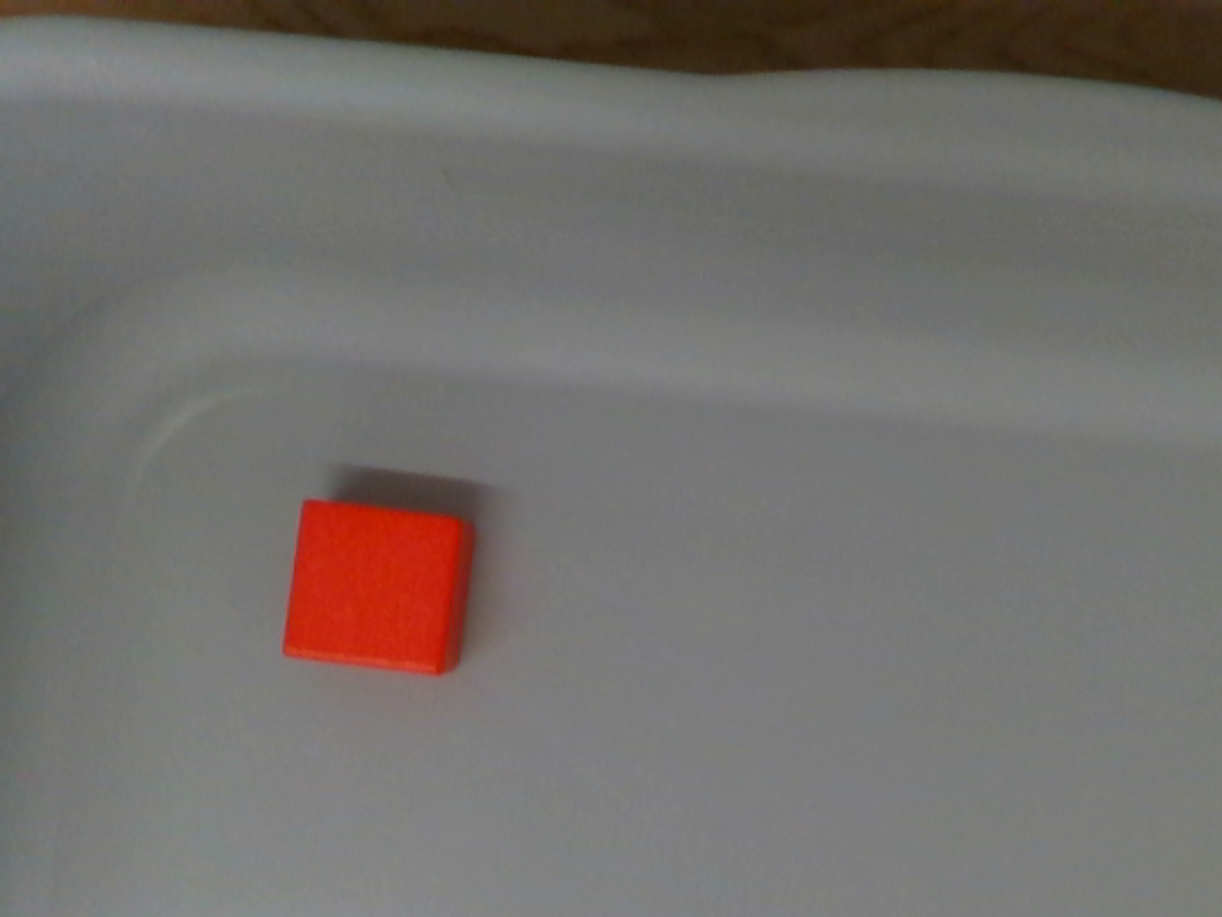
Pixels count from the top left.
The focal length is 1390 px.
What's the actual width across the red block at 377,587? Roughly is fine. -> Close to 47 mm.
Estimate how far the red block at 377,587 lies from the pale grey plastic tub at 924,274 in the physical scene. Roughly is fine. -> They're about 170 mm apart.
